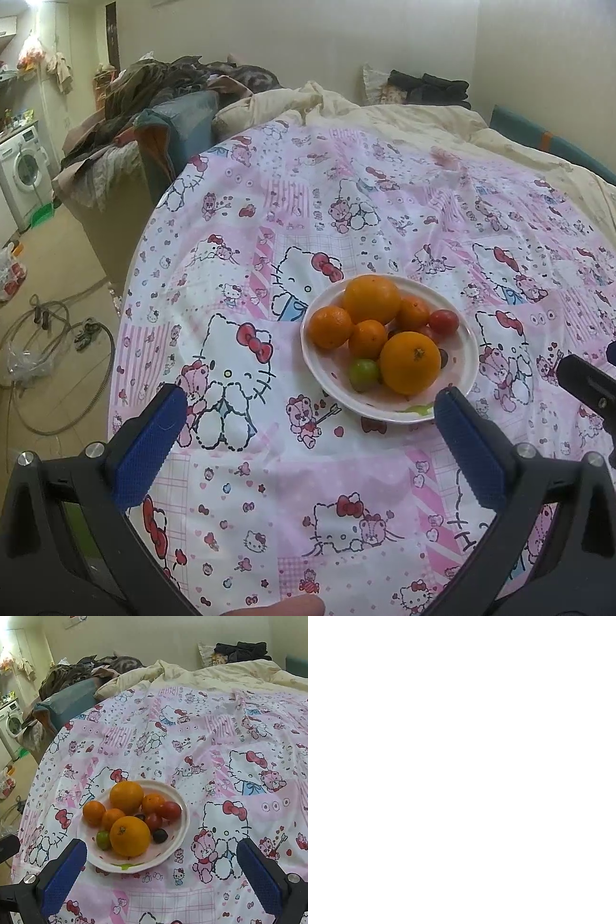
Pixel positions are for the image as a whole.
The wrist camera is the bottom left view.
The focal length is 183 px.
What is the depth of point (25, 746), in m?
0.703
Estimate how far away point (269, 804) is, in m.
0.278
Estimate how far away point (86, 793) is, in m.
0.381
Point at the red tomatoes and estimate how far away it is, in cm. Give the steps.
Position in the image: (170, 809)
Edge pixels: (158, 806), (181, 814)
Apparent size = √((181 − 158)² + (814 − 806)²) = 24 px
Physical size ≈ 3.8 cm
Depth = focal length × physical size ÷ apparent size = 183 × 3.8 ÷ 24 = 29.0 cm
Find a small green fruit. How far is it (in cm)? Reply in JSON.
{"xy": [103, 839], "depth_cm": 27.9}
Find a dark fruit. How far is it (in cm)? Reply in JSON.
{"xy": [160, 835], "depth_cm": 28.1}
